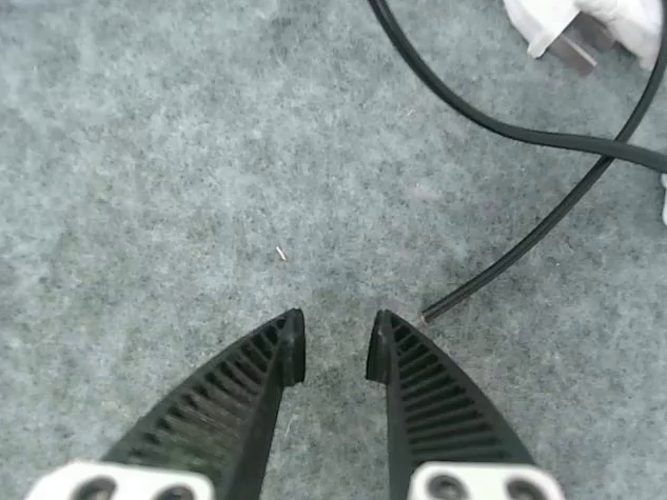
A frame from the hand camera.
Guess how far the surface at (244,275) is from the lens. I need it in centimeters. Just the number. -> 13.7
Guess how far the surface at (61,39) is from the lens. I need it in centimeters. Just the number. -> 13.8
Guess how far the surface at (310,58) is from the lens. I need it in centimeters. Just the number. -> 14.5
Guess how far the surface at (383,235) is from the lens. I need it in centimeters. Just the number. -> 14.2
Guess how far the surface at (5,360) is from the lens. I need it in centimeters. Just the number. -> 12.8
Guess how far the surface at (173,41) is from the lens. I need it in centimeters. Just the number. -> 14.1
